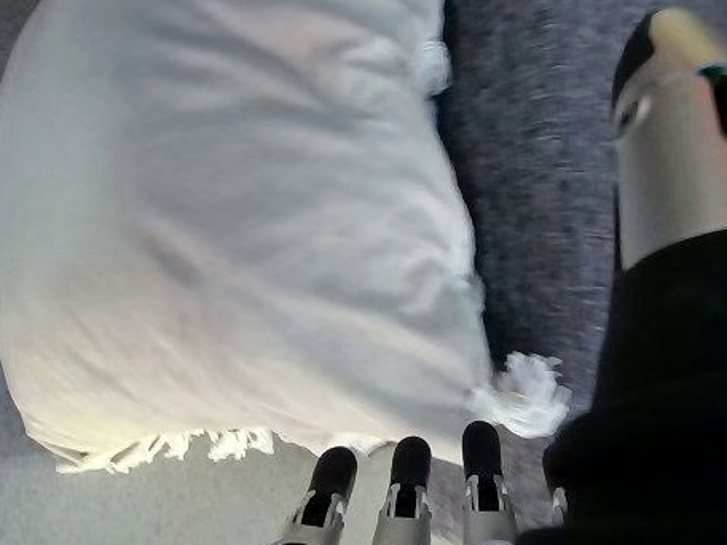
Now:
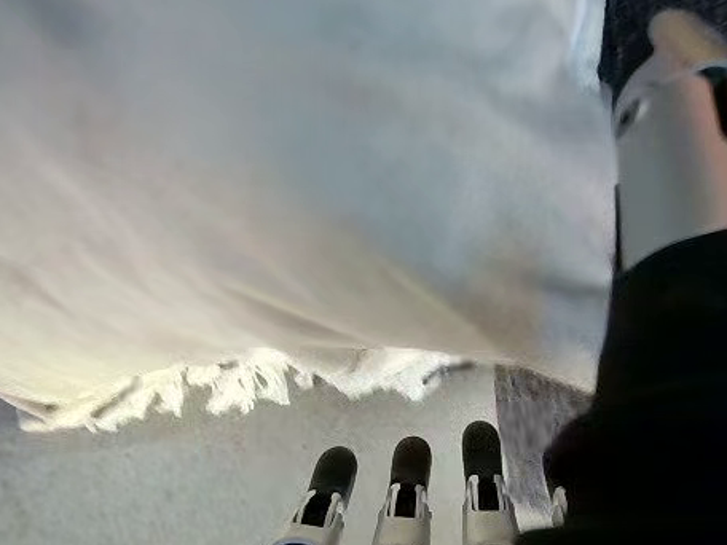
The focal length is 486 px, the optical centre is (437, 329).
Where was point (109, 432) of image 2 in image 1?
[121, 474]
